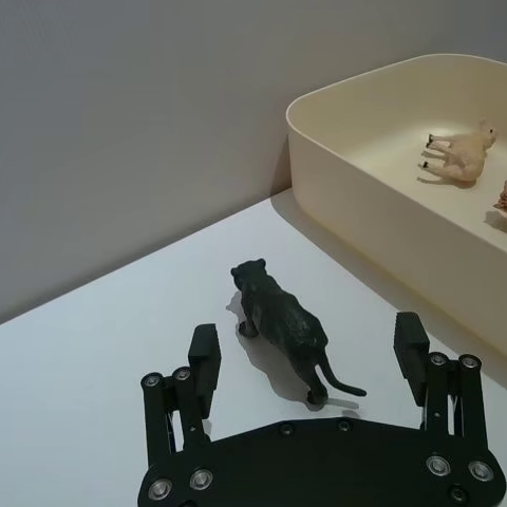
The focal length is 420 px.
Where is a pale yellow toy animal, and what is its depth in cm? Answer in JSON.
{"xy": [465, 155], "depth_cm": 36.8}
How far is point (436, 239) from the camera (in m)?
0.236
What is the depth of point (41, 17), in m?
0.188
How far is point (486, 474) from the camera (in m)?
0.104
